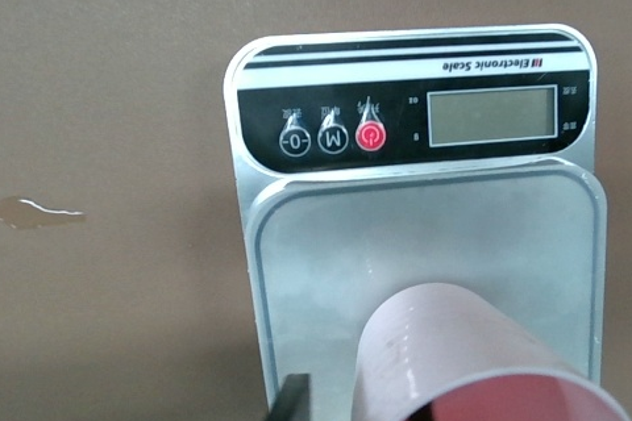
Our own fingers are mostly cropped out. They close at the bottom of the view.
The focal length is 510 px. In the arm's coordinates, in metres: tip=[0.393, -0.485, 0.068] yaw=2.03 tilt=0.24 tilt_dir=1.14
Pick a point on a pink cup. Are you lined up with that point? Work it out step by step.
Pink cup: pixel (475, 400)
Where the gripper would land: (356, 406)
Offset right in the image ≈ 0.044 m
Offset up in the image ≈ -0.014 m
Image right, in the arm's axes = (cos(yaw), sin(yaw)) = (cos(2.03), sin(2.03)) = (-0.443, 0.896)
Image up, in the arm's axes = (-sin(yaw), cos(yaw)) = (-0.896, -0.443)
Move = offset right × image right + offset up × image up = 0.044 × (-0.443, 0.896) + (-0.014) × (-0.896, -0.443) = (-0.007, 0.046) m
New position = tip + move = (0.393, -0.485) + (-0.007, 0.046) = (0.386, -0.439) m
Distance to move = √((-0.007)² + 0.046²) = 0.047 m
Lined up (within 0.02 m)? 0.047 ≥ 0.02, so no
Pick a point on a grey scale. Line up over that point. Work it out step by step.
Grey scale: pixel (416, 240)
Where the gripper would land: (356, 406)
Offset right in the image ≈ 0.029 m
Offset up in the image ≈ 0.040 m
Image right, in the arm's axes = (cos(yaw), sin(yaw)) = (cos(2.03), sin(2.03)) = (-0.443, 0.896)
Image up, in the arm's axes = (-sin(yaw), cos(yaw)) = (-0.896, -0.443)
Move = offset right × image right + offset up × image up = 0.029 × (-0.443, 0.896) + 0.040 × (-0.896, -0.443) = (-0.049, 0.008) m
New position = tip + move = (0.393, -0.485) + (-0.049, 0.008) = (0.344, -0.477) m
Distance to move = √((-0.049)² + 0.008²) = 0.050 m
Lined up before the move (within 0.02 m)? 0.050 ≥ 0.02, so no
